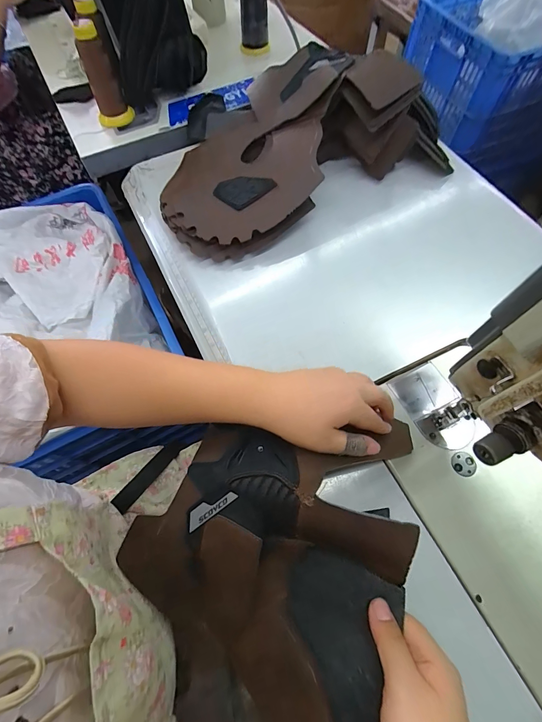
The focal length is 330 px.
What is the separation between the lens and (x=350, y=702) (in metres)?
0.23

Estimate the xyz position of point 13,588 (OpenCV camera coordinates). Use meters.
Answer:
(-0.154, 0.137, 0.185)

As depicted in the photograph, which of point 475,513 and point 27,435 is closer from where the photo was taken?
point 27,435

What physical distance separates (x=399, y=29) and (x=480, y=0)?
0.48m

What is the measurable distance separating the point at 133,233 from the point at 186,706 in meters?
1.58

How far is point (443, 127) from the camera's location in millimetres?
1083

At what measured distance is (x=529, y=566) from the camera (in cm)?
30.0

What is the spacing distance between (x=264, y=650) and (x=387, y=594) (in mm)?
119

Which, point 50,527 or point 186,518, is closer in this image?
point 50,527

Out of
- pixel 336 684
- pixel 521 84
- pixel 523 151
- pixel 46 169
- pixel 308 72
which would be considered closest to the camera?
pixel 336 684

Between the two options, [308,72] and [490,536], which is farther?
[308,72]

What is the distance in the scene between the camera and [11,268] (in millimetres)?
661

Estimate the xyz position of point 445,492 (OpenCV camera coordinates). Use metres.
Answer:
(0.180, 0.139, 0.338)

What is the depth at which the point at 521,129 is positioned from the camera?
3.600 feet

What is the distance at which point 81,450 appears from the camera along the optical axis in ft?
1.81

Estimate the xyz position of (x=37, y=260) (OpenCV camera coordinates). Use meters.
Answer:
(-0.479, -0.202, 0.672)

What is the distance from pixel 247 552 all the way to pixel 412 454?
0.20 metres

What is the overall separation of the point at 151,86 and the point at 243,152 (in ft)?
0.92

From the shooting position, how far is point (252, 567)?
0.932 feet

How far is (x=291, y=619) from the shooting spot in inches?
10.75

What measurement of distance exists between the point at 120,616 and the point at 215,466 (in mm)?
135

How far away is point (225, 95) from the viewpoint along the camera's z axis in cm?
60.6

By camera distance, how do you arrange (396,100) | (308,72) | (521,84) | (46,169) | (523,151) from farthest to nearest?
1. (523,151)
2. (521,84)
3. (46,169)
4. (308,72)
5. (396,100)
